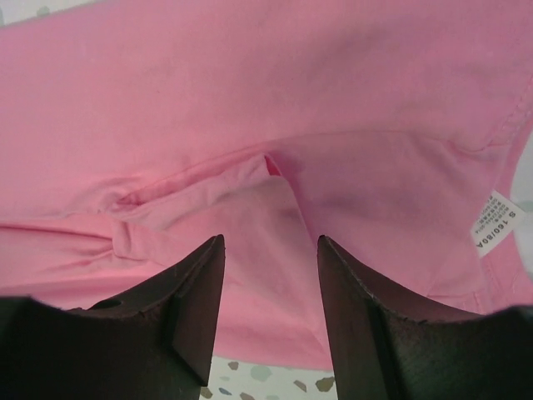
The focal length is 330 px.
Which vertical edge of the picture, right or left, is nearest to the pink cloth at x=167, y=124? left
Laying a cloth over one half of the frame, right or left, which half leaves the part of the pink cloth at x=167, y=124 uncovered? right
Would a small pan to the right move the white tag at x=502, y=216 closer to the edge of the picture? no
